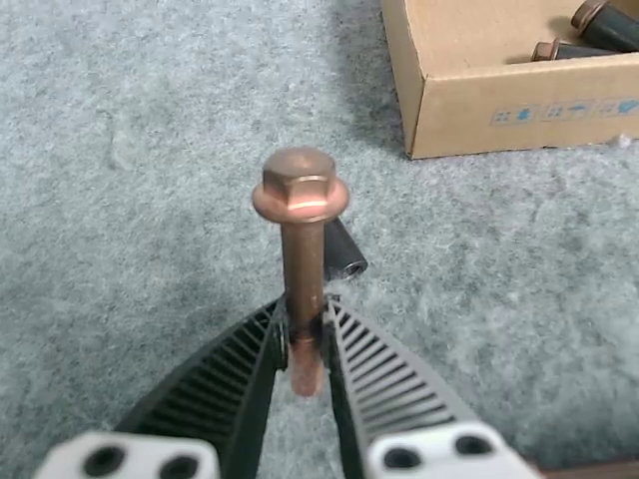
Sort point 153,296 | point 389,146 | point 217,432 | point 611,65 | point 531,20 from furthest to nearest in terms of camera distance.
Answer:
point 531,20
point 389,146
point 153,296
point 611,65
point 217,432

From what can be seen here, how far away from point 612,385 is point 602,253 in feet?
0.177

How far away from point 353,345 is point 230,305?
103mm

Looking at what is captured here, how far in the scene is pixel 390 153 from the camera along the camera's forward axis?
0.224 metres

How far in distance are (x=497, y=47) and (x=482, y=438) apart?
0.232m

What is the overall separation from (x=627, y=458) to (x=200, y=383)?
0.149m

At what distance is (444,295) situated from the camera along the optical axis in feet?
0.614

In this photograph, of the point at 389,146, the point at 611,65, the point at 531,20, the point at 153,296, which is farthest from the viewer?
the point at 531,20

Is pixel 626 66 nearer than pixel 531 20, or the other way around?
pixel 626 66

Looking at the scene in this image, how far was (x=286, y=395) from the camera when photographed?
175 millimetres

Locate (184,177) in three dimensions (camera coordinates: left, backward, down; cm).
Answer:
(7.0, -23.1, -3.2)

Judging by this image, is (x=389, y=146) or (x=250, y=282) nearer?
(x=250, y=282)

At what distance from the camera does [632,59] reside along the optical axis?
171mm

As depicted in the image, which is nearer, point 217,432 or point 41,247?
point 217,432

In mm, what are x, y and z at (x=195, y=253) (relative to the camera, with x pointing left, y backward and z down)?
(58, -209, 6)

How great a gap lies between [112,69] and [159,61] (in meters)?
0.029

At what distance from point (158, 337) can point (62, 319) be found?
4.7 centimetres

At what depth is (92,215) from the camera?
0.225 m

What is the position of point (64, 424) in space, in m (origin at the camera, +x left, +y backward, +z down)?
(0.102, -0.179, 0.073)

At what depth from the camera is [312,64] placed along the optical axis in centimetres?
25.9

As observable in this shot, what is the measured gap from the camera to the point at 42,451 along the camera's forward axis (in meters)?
0.175

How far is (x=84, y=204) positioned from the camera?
0.752ft

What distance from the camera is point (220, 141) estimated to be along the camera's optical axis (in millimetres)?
239
